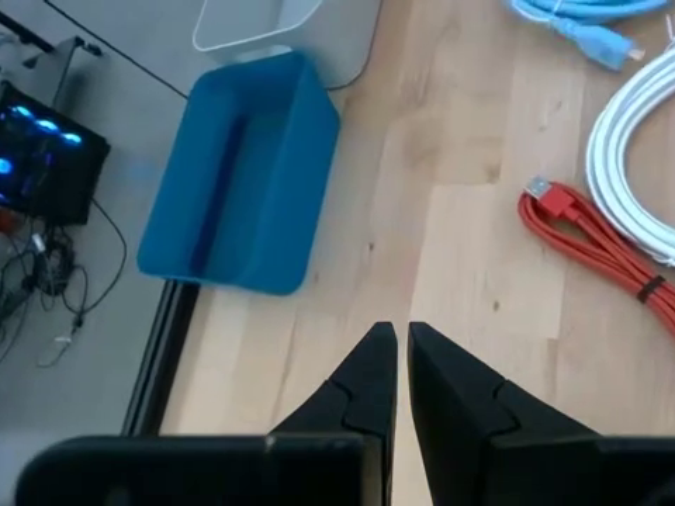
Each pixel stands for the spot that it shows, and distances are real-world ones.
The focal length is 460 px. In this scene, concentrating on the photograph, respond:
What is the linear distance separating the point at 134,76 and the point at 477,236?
2.548 meters

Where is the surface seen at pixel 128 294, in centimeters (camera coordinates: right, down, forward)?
(-83.5, 16.6, 184.9)

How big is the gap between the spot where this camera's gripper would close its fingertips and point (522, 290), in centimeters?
19.1

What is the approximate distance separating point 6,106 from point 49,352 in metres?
1.078

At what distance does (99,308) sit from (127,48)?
1.486 meters

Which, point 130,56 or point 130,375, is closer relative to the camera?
point 130,375

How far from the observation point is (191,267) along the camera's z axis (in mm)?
406

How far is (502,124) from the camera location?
313 mm

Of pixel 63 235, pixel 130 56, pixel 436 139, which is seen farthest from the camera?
pixel 130 56

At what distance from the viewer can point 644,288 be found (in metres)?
0.224

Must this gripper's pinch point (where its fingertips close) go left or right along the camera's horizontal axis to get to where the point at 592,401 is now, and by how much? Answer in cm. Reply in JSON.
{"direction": "right", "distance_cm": 12.2}

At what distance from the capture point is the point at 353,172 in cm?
36.9

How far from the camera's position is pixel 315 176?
361mm

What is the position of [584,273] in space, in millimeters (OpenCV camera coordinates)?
(143, 12, 257)

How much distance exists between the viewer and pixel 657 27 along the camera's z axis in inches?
10.96

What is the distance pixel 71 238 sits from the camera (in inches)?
87.47

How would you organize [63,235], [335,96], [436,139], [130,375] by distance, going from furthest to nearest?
1. [63,235]
2. [130,375]
3. [335,96]
4. [436,139]

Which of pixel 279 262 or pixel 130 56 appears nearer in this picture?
pixel 279 262

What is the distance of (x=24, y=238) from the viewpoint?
94.02 inches

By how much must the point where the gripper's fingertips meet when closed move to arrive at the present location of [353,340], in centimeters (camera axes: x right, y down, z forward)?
(-0.3, 4.2, 21.3)

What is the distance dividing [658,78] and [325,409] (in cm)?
29.4

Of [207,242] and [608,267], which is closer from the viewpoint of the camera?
[608,267]

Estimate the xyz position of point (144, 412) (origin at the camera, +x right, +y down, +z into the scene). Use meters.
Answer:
(-0.163, 0.135, 0.388)

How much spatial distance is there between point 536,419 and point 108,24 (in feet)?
10.886

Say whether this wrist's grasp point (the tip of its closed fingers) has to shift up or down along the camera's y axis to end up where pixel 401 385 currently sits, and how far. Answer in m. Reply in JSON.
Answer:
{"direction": "down", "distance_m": 0.066}

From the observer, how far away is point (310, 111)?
34.6 cm

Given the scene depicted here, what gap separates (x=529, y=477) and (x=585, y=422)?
22.9 cm
